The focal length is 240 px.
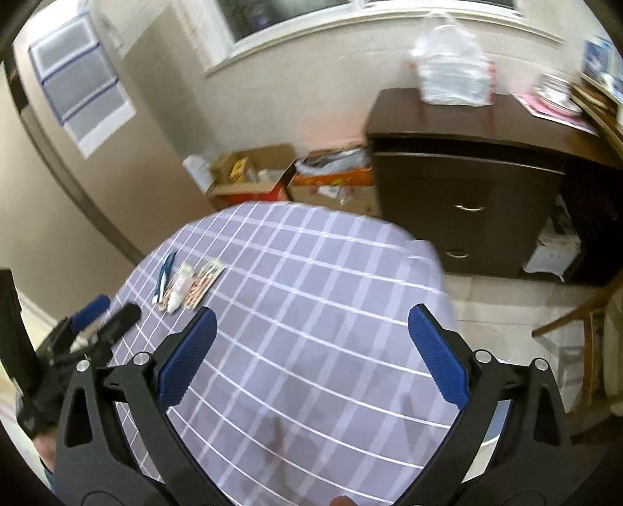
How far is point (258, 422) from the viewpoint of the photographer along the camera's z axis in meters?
0.165

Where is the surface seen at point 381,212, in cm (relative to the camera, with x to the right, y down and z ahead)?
(22.1, -8.9, 74.9)

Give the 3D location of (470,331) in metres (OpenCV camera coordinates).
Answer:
(0.599, 0.348, 0.723)

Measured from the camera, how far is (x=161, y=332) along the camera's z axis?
261 mm

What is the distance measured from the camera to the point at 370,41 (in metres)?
0.640

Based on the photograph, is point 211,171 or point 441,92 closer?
point 441,92

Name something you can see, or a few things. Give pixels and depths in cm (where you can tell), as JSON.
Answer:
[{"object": "clear plastic bag", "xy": [452, 74]}, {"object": "dark brown drawer cabinet", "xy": [467, 202], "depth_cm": 57.4}, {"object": "checked tabletop", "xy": [312, 280], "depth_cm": 24.9}]

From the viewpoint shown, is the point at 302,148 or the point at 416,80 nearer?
the point at 416,80

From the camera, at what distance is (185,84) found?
1021 millimetres

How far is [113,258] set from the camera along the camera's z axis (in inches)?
27.48

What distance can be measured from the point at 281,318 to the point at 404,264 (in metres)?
0.134

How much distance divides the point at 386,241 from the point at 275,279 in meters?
0.129

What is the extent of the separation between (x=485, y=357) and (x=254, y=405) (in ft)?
0.645

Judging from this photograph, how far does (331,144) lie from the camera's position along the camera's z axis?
1.105m

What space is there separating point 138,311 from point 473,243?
871 mm

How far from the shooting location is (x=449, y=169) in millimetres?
519

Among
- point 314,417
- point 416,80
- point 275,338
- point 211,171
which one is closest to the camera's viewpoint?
point 314,417

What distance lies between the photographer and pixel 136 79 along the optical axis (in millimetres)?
1017
